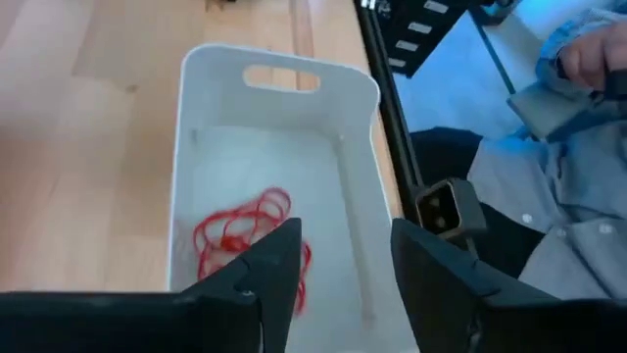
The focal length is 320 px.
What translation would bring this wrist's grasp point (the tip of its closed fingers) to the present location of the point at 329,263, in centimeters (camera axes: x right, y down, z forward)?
(0.0, 4.5, 13.4)

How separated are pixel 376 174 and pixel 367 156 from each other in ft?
0.060

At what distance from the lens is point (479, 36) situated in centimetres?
220.4

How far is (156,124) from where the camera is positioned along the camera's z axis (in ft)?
0.827

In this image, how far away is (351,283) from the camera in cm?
24.1

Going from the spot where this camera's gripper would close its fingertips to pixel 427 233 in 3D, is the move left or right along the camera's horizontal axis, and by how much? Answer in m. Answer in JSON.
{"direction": "right", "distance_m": 0.022}

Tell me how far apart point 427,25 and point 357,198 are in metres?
0.468

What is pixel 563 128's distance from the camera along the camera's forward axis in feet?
1.927

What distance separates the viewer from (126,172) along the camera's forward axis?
0.227 metres

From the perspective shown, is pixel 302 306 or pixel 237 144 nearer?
pixel 302 306

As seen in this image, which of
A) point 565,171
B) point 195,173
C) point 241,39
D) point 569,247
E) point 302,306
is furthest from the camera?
point 565,171

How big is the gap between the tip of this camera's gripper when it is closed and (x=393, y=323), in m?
0.126

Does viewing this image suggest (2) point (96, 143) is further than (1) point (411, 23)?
No

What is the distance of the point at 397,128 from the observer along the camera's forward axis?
1.105ft

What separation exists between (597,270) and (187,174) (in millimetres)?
577

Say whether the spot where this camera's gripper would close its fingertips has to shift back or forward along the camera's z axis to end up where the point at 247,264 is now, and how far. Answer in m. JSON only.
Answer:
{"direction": "back", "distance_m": 0.038}

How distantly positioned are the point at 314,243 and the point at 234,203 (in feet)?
0.227

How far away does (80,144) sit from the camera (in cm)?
22.5

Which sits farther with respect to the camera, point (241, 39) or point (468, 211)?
point (241, 39)

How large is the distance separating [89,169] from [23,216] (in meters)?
0.046

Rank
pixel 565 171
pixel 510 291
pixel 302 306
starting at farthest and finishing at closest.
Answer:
pixel 565 171 → pixel 302 306 → pixel 510 291

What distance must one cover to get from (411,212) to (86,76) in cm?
29.5

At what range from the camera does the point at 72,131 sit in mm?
227

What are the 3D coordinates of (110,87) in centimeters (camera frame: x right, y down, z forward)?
(-16.6, -7.4, 25.3)

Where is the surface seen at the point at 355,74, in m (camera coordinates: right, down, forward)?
(0.029, -0.079, 0.238)

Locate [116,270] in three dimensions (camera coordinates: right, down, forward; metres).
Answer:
(-0.126, 0.057, 0.198)

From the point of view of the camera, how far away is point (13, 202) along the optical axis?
7.72 inches
